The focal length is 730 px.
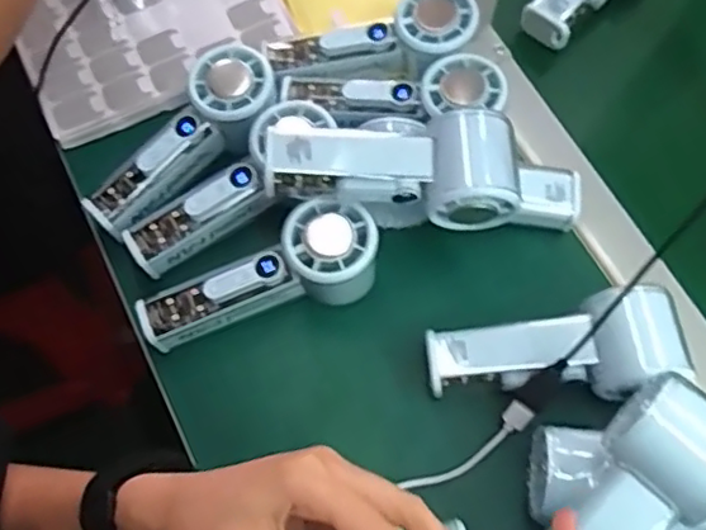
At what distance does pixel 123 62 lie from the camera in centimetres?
55.1

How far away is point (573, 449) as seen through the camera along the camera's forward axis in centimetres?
41.1

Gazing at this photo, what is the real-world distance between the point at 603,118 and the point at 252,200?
605 millimetres

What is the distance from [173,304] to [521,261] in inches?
9.52

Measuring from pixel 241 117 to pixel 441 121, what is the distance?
0.133m

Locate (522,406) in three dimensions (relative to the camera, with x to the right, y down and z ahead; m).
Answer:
(0.102, 0.085, 0.439)

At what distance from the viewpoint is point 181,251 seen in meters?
0.481

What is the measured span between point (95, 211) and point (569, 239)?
1.057 ft

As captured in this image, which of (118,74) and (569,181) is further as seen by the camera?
(118,74)

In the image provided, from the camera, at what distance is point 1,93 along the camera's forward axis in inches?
24.86

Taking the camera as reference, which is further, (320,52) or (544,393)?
(320,52)

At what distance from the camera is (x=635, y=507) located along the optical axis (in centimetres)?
36.0

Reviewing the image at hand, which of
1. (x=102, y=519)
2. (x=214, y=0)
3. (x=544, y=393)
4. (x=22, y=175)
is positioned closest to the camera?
(x=102, y=519)

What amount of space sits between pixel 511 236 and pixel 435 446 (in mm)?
161

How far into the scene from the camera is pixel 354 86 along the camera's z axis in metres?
0.506

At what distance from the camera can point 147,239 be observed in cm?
47.3

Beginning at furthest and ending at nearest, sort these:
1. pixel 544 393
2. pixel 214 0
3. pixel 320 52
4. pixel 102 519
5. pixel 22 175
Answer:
pixel 22 175 > pixel 214 0 > pixel 320 52 > pixel 544 393 > pixel 102 519

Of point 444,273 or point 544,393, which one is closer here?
point 544,393

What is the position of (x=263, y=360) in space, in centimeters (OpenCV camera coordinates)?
(-6.0, 6.3, 48.4)

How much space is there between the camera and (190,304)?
17.78 inches

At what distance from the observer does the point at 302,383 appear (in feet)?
1.581

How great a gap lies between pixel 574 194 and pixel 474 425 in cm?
16.8

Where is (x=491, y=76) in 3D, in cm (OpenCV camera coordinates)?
(9.3, -12.6, 49.1)
